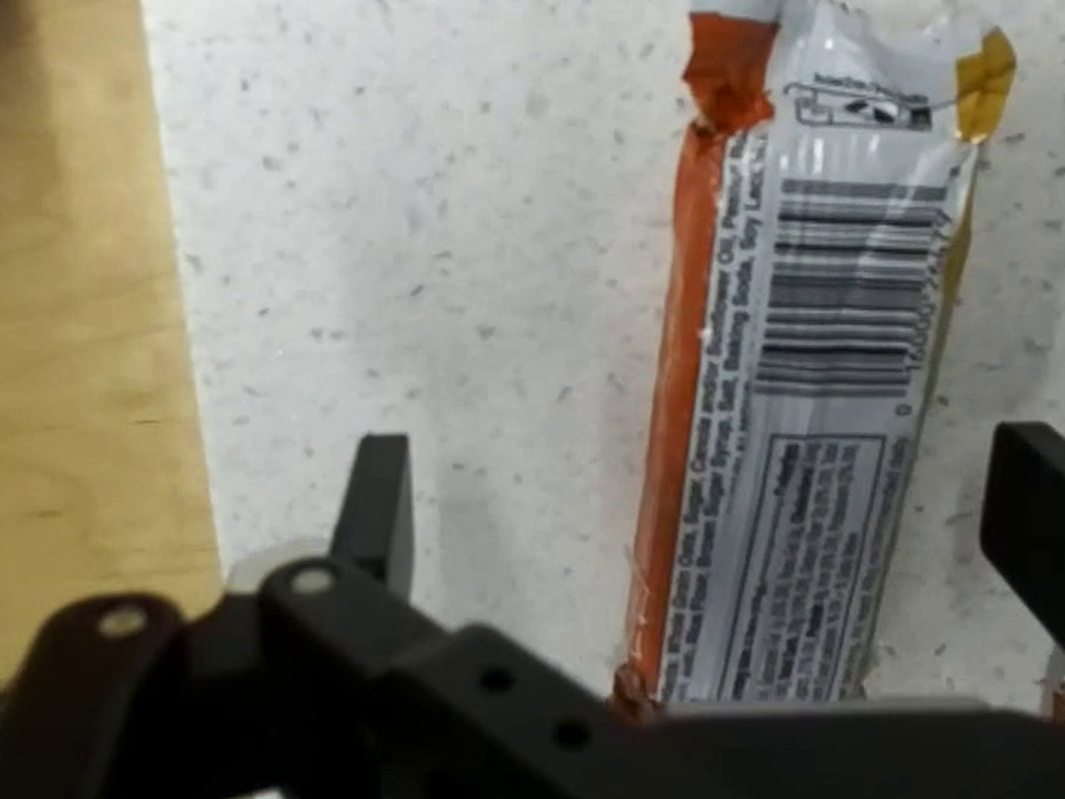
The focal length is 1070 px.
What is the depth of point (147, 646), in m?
0.10
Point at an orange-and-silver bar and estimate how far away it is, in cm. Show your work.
Location: (796, 422)
Edges: (659, 345), (934, 376)
Apparent span = √((934 - 659)² + (376 - 345)²) = 277 px
True span ≈ 4.0 cm
Distance from the camera = focal length × true span / apparent span = 1070 × 4.0 / 277 = 15.5 cm
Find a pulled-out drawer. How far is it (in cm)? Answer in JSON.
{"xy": [31, 317], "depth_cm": 34.7}
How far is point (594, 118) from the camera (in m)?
0.17
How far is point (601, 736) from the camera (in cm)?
8.1
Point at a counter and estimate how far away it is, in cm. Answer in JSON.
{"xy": [398, 157], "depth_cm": 17.3}
